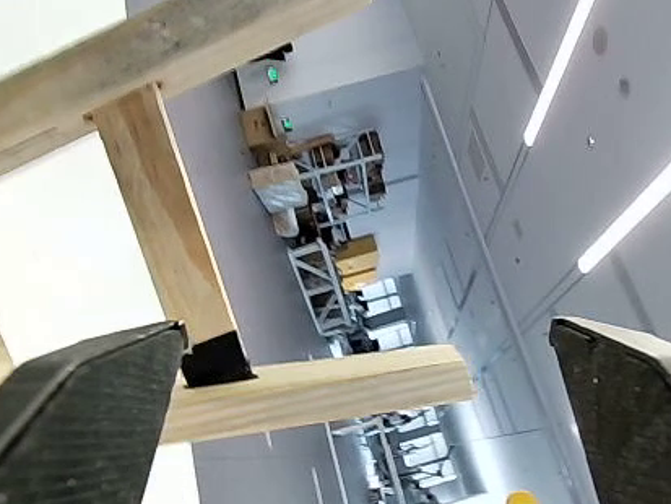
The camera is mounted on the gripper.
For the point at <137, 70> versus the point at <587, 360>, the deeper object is the point at <137, 70>.
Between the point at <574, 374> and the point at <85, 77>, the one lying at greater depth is the point at <85, 77>.
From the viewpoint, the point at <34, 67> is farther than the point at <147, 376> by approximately 2.8 inches.
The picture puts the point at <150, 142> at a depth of 6.4 inches.
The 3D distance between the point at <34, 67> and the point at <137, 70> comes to 1.2 inches.
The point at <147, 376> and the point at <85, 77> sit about 4.3 inches from each other.
